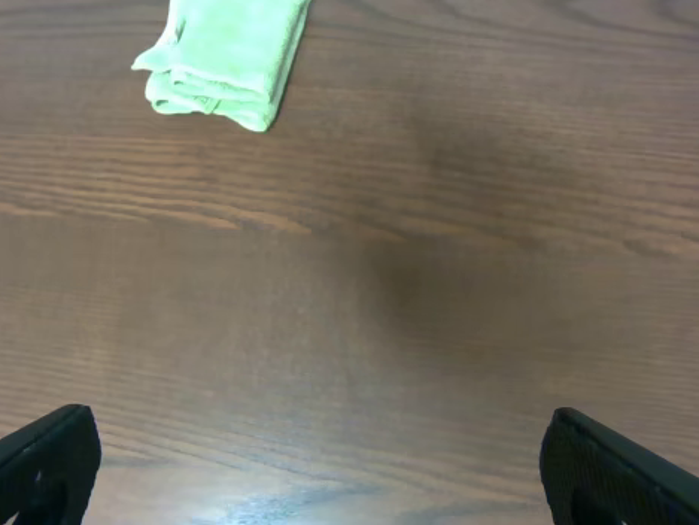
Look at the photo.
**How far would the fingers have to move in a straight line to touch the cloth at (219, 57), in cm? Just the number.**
38.3

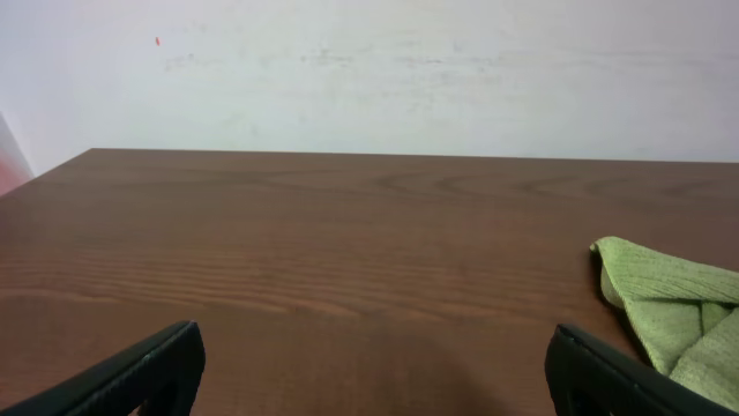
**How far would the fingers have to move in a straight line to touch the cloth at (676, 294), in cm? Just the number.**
36.9

